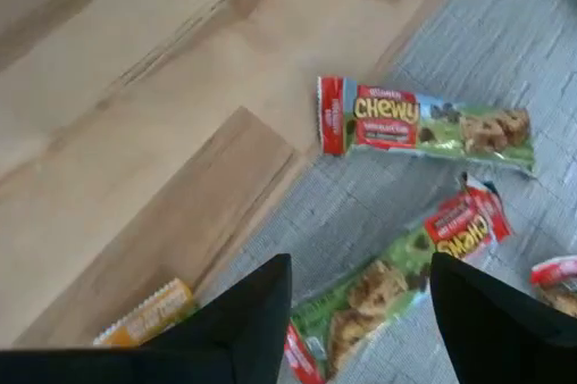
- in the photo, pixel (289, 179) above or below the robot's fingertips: above
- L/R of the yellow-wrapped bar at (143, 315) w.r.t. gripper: left
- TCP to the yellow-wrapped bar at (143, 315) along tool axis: 0.037 meters
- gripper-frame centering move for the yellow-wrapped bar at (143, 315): 0.090 meters left, 0.046 meters down
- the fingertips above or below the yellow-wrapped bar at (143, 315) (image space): above
